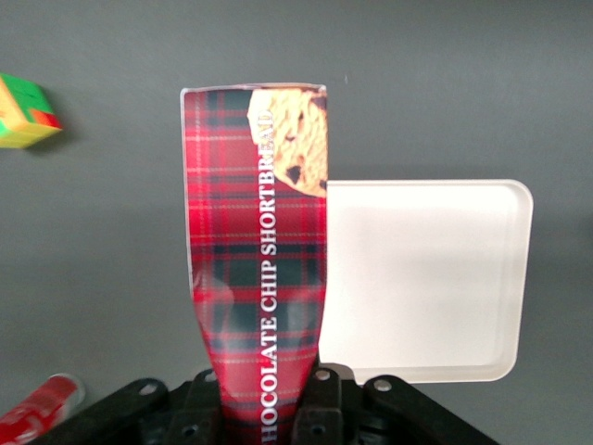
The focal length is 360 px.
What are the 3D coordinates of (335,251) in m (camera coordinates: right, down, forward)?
(0.047, 0.031, 0.463)

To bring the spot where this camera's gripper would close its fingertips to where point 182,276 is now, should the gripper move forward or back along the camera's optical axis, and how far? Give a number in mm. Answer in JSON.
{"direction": "forward", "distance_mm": 299}

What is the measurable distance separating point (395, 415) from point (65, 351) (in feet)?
1.69

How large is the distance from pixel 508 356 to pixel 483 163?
0.853 feet

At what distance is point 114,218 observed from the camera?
0.45 m

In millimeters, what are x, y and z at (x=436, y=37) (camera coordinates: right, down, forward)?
(160, -220, 414)

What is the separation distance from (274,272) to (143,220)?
1.304ft

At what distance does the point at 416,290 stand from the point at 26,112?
0.50 m

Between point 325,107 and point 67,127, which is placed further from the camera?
point 67,127

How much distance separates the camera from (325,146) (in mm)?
97

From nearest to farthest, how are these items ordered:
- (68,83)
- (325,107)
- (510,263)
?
1. (325,107)
2. (68,83)
3. (510,263)

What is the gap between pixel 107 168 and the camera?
0.43m

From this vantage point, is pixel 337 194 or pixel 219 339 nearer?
pixel 219 339

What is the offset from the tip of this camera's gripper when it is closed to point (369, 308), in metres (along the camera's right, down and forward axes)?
(0.105, 0.055, 0.312)

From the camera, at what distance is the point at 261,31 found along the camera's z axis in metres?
0.41

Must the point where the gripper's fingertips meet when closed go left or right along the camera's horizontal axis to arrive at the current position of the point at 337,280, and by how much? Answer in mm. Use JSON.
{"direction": "right", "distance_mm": 62}

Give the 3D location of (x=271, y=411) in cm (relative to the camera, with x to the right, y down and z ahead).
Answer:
(-0.8, 5.2, 10.1)

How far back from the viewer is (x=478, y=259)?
463mm

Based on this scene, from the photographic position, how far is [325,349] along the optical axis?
483mm

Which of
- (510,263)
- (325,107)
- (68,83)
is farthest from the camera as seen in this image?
(510,263)

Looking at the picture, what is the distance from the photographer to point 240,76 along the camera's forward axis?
42.2 centimetres

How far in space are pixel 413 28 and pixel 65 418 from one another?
2.057ft

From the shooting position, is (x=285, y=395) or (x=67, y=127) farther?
(x=67, y=127)

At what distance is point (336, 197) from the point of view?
0.45 m

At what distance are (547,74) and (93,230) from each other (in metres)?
0.58

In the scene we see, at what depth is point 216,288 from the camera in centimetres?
9.8

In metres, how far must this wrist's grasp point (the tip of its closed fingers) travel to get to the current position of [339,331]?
0.33
